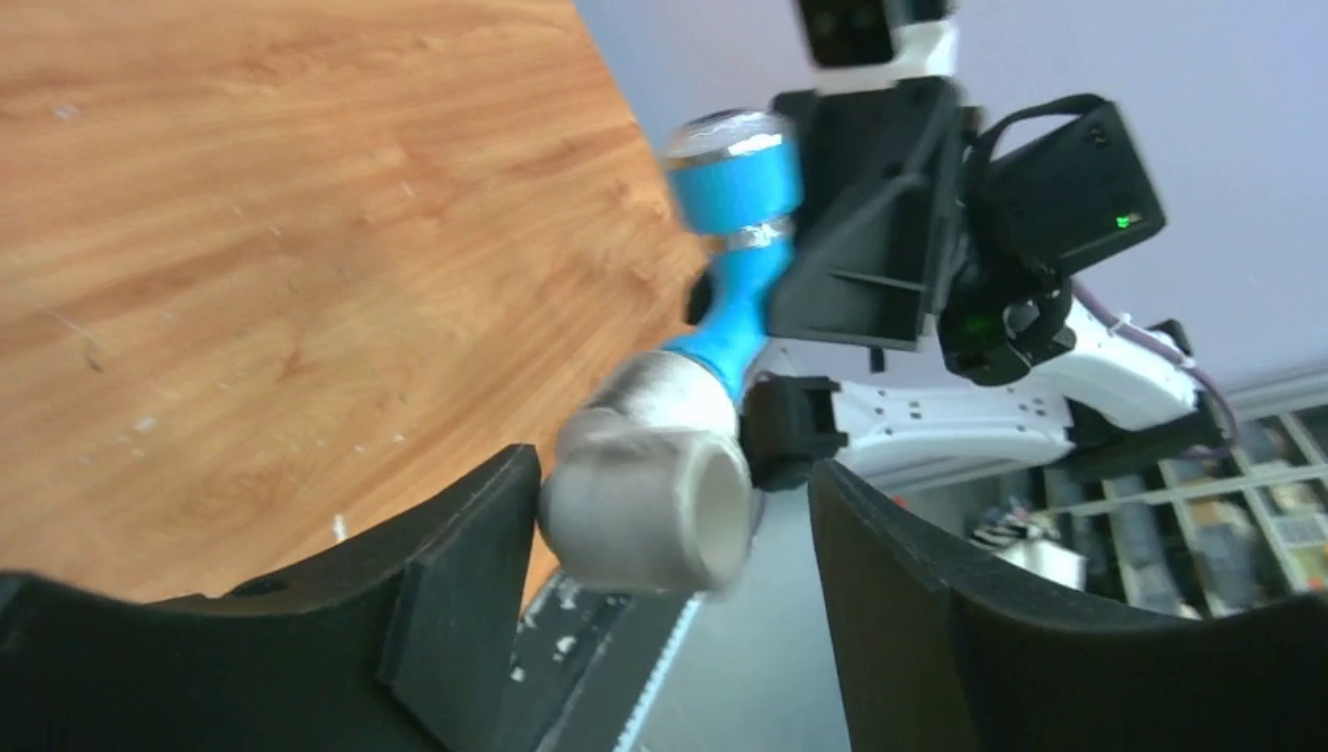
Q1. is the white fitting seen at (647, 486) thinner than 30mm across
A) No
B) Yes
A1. A

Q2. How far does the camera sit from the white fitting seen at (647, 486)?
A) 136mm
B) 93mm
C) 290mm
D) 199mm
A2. A

